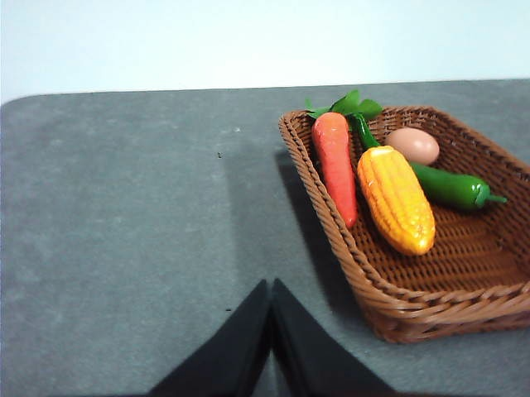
Determine the axial distance between the fingertips and the carrot at <335, 160>. A rough figure will do.
about 10 inches
Determine the axial distance between the fingertips and the egg at <412, 145>. A rough figure will do.
about 12 inches
Determine the axial distance between the fingertips and the green pepper at <447, 185>. A rough figure will do.
about 9 inches
Determine the axial distance between the fingertips and the corn at <396, 199>. A rough figure will do.
about 7 inches
Should the end effector go left or right so it's aligned with the corn at <396, 199>?
right
To center the gripper on the egg at <412, 145>, go left or right?
right
Which side would I find the green pepper at <447, 185> on relative to my fingers, left or right?
right
